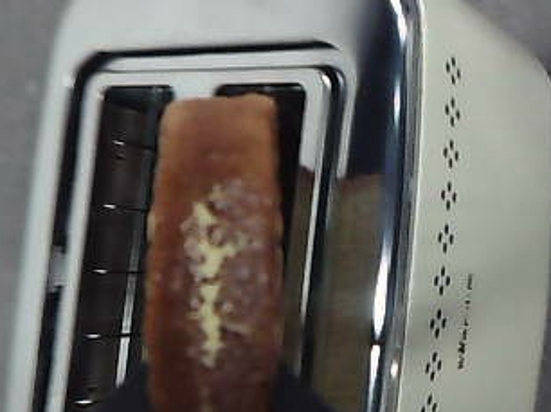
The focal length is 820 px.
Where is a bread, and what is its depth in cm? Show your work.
Pixel: (211, 326)
Opposite edges: (150, 364), (276, 364)
Size in the image = 276 − 150 = 126 px
Actual size ≈ 1.6 cm
Depth = focal length × actual size / size in the image = 820 × 1.6 / 126 = 10.4 cm
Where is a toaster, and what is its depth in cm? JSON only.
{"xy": [416, 112], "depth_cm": 24.1}
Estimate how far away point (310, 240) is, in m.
0.246
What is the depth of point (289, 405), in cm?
10.5
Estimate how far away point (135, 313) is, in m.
0.334
